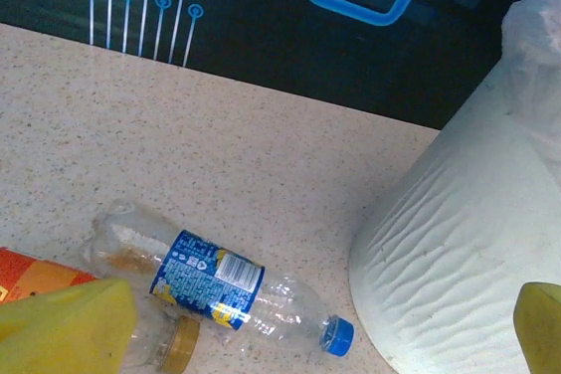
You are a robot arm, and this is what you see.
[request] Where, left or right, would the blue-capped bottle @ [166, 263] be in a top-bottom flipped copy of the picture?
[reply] Left.
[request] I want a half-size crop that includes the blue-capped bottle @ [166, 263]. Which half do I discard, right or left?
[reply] Right.
